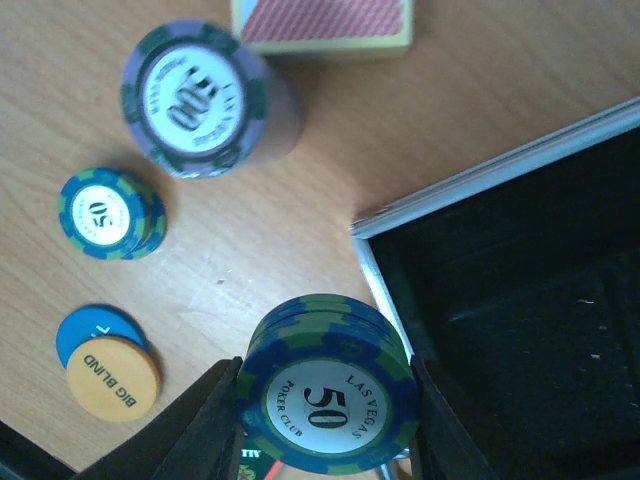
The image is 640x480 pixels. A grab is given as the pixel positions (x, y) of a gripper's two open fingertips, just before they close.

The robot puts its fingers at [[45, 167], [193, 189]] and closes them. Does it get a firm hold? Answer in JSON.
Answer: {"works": false, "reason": "blocked"}

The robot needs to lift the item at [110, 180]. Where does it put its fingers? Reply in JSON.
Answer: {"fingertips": [[92, 143], [146, 279]]}

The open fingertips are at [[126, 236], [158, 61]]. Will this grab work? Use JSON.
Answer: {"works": false, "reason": "finger_hits_object"}

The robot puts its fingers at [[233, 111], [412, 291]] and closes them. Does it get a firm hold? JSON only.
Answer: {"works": false, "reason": "finger_hits_object"}

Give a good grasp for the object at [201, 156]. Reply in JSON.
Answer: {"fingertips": [[215, 203], [246, 12]]}

